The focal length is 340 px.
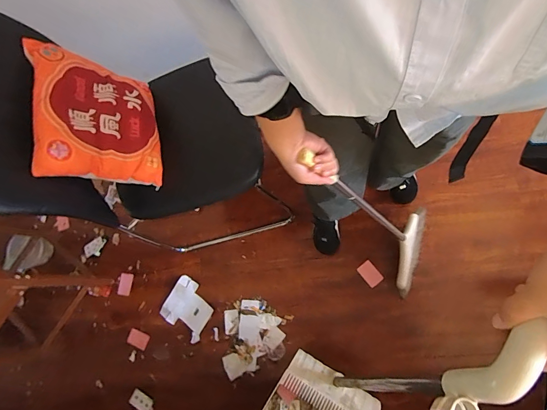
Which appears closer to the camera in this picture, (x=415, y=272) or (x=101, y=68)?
(x=101, y=68)

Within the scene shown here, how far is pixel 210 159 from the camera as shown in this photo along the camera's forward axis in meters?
0.95

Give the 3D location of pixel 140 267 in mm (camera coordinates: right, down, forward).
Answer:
(-515, 246, 1363)

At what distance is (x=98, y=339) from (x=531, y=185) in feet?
5.39

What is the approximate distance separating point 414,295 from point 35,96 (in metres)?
1.17

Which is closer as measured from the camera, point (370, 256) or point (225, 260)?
point (370, 256)

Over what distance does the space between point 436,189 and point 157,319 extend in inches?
44.36

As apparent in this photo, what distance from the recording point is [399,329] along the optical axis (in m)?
1.09

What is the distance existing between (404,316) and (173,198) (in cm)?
82.1

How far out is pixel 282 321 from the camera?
118.6 centimetres

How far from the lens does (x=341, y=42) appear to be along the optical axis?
223 millimetres

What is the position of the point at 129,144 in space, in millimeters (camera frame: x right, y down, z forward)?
(-353, -150, 865)

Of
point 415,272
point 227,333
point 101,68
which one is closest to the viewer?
point 101,68

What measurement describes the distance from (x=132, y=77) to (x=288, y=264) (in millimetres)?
763

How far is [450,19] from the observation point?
187mm

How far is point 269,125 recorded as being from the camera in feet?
1.58

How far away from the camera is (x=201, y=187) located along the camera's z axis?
3.035ft

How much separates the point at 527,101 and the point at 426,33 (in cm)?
12.6

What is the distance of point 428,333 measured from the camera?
3.455 ft

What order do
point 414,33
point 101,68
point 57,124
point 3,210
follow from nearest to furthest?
1. point 414,33
2. point 3,210
3. point 57,124
4. point 101,68

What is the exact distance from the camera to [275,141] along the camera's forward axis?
495 mm

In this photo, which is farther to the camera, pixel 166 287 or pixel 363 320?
pixel 166 287

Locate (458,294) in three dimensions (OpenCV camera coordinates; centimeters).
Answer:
(59.8, 29.0, 104.1)
